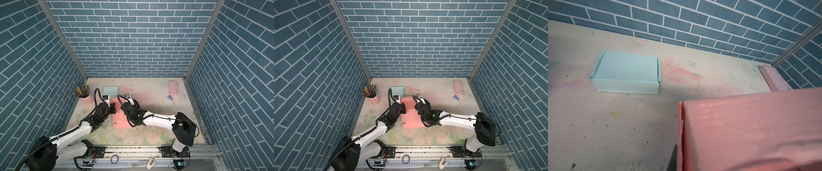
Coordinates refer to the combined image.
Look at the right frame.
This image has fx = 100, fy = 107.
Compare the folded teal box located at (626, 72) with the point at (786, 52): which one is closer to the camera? Of the folded teal box located at (626, 72) and the point at (786, 52), the shallower in depth is the folded teal box located at (626, 72).
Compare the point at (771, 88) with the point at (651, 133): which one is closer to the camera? Of the point at (771, 88) and the point at (651, 133), the shallower in depth is the point at (651, 133).
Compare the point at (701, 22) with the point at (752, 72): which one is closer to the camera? Of the point at (701, 22) and the point at (752, 72), the shallower in depth is the point at (701, 22).
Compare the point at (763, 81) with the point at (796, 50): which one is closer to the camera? Of the point at (763, 81) and the point at (796, 50), the shallower in depth is the point at (763, 81).
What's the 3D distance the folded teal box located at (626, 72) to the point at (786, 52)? The real-world distance between the folded teal box located at (626, 72) and the point at (786, 52) is approximately 90.4 centimeters.
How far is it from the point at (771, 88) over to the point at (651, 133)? The estimated distance from the point at (651, 133) to the point at (771, 88) is 57.4 centimeters.
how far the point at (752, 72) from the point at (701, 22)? The Euclidean distance from the point at (752, 72) to the point at (701, 22) measures 35.9 centimeters.
